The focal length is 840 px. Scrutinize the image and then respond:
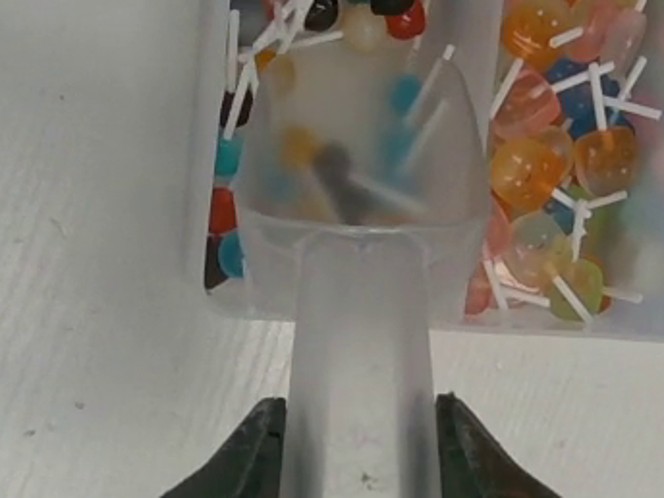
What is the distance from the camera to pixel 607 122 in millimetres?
267

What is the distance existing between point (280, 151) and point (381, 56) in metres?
0.089

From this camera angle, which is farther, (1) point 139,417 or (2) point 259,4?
(1) point 139,417

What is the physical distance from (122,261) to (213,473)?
0.542 ft

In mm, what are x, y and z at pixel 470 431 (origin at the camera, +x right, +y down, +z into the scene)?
(20, 27, 119)

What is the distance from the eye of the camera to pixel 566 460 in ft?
0.993

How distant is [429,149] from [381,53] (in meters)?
0.086

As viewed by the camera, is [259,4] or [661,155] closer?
[259,4]

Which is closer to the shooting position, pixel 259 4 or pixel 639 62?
pixel 259 4

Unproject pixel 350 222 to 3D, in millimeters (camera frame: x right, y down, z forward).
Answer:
(3, -4, 152)

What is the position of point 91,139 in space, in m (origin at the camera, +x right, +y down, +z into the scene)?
(-0.072, -0.032, 0.256)

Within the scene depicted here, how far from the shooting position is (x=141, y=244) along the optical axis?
0.857 feet

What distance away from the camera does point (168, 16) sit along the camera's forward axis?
0.260m

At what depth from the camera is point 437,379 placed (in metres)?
0.288

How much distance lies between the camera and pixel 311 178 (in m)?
0.158

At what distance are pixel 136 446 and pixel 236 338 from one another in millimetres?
47

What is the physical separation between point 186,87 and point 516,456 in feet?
0.563

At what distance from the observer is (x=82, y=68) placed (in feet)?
0.835

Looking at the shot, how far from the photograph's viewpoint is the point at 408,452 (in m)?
0.123

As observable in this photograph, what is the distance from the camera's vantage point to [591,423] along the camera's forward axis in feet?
0.998

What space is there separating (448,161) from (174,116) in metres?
0.124
